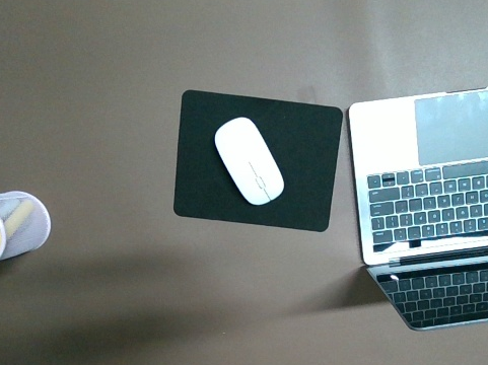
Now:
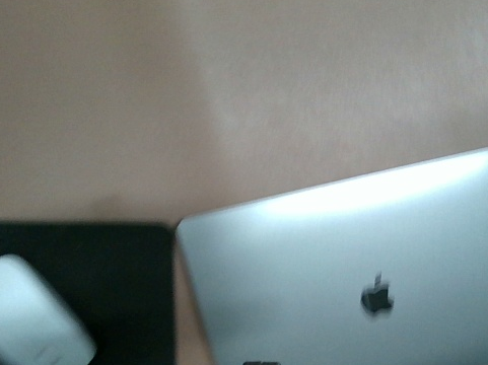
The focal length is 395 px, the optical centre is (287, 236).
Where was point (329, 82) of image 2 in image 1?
[456, 24]
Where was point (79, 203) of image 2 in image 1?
[290, 88]
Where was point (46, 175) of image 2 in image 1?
[273, 69]
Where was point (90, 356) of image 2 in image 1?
[281, 189]
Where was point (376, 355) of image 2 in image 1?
[468, 218]
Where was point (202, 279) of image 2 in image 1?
[359, 146]
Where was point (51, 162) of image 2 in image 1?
[277, 61]
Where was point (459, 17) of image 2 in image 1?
out of view
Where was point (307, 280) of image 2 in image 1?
[427, 156]
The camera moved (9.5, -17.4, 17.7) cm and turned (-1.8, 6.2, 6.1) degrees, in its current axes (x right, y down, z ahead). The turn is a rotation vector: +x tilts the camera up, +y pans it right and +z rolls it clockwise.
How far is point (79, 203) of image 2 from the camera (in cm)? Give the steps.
Same point in image 1: (290, 88)
Lens distortion: small
Corrected for the turn = (290, 88) rotated by (1.8, -6.2, -6.1) degrees = (230, 75)
Disparity in x = 230 − 79 = 151 px
Pixels from centre = 230 − 287 = -57 px
Depth = (focal length × move right − pixels from centre × move ahead) ÷ disparity = (395 × 9.5 − (-57) × 17.7) ÷ 151 = (3752.5 − (-1008.9)) ÷ 151 = 4761.4 ÷ 151 = 31.5 cm
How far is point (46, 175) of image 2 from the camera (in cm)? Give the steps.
Same point in image 1: (273, 69)
Lens distortion: small
Corrected for the turn = (273, 69) rotated by (1.8, -6.2, -6.1) degrees = (211, 57)
Disparity in x = 211 − 46 = 165 px
Pixels from centre = 211 − 287 = -76 px
Depth = (focal length × move right − pixels from centre × move ahead) ÷ disparity = (395 × 9.5 − (-76) × 17.7) ÷ 165 = (3752.5 − (-1345.2)) ÷ 165 = 5097.7 ÷ 165 = 30.9 cm
